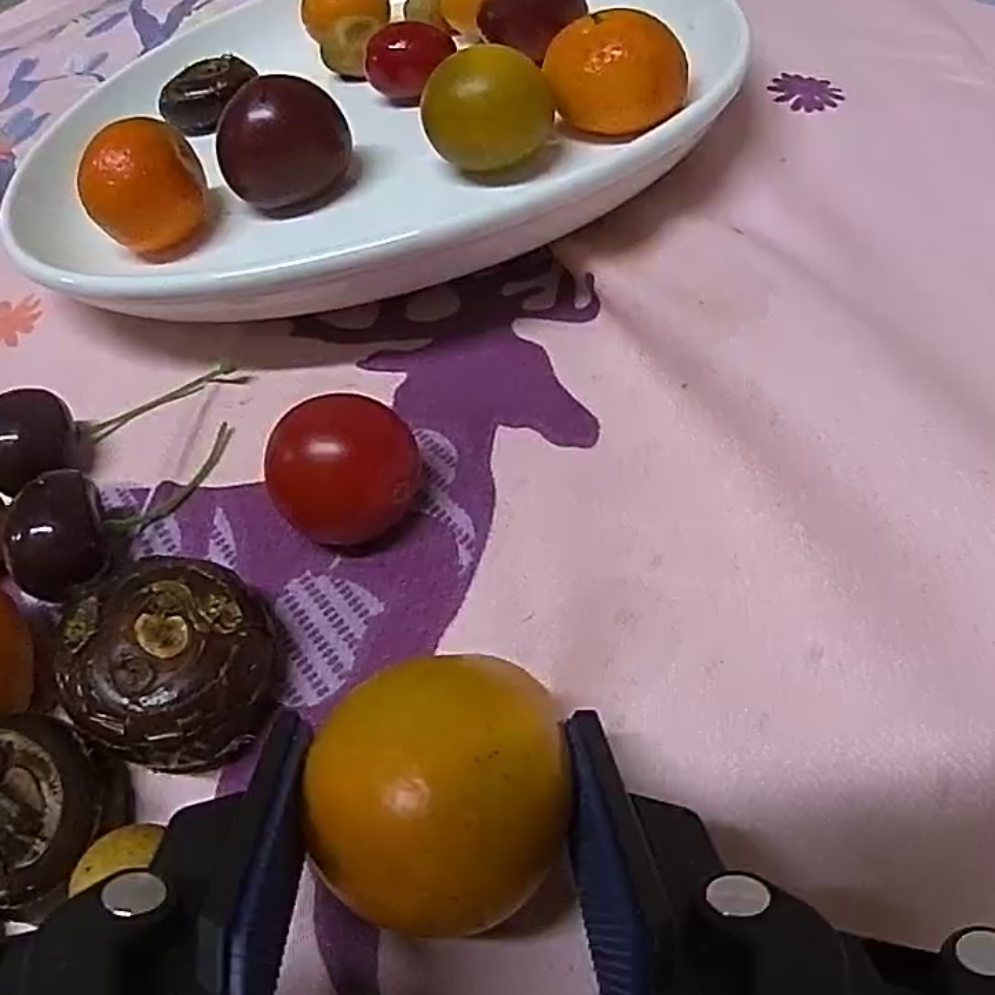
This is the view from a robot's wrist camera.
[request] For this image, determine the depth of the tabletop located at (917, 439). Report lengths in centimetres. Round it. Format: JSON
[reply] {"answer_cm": 14}
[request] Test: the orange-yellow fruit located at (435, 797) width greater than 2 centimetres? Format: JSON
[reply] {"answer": true}
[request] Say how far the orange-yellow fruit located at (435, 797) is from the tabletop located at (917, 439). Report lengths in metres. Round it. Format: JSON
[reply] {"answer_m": 0.11}
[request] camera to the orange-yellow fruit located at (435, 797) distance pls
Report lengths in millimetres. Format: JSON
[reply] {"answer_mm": 97}
